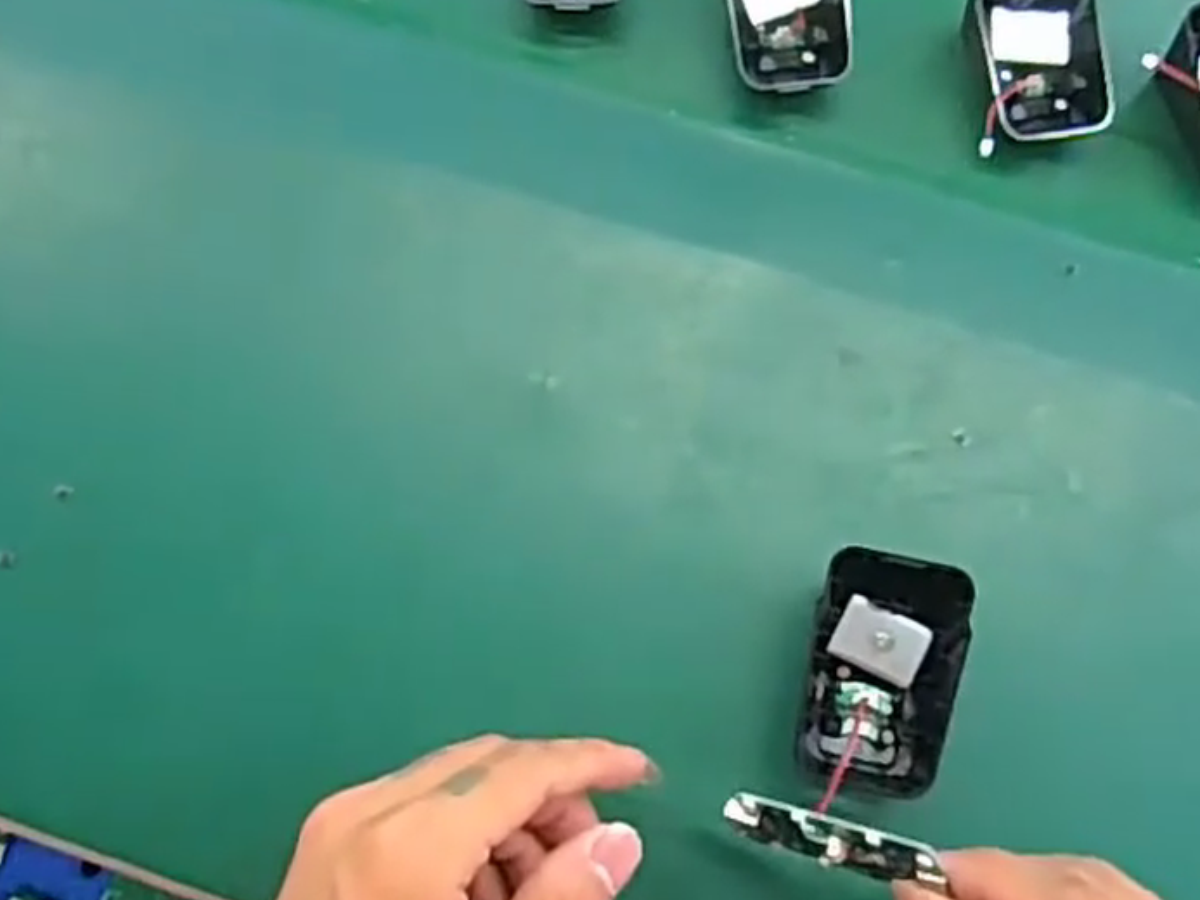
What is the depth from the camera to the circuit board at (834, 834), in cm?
33.5
